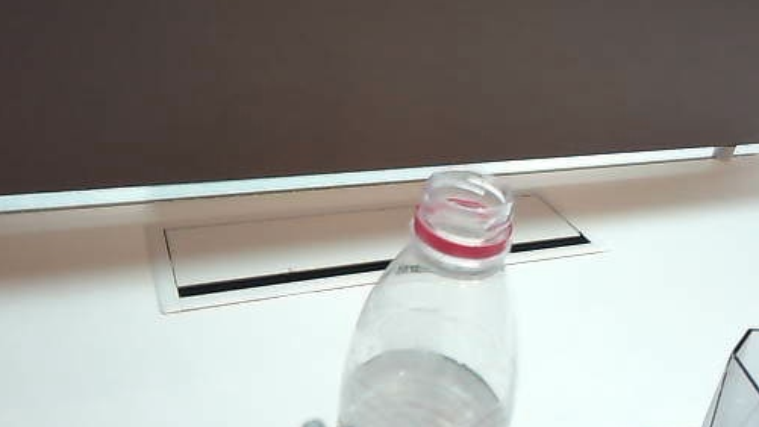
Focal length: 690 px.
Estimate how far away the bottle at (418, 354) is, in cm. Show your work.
Physical span ≈ 5.7 cm
Endpoints: (352, 345), (514, 368)
Span in the image = √((514 - 352)² + (368 - 345)²) = 164 px
Distance from the camera = focal length × physical span / span in the image = 690 × 5.7 / 164 = 24.0 cm
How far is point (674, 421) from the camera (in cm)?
45.7
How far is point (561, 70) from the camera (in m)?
0.697
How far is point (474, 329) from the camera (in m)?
0.223
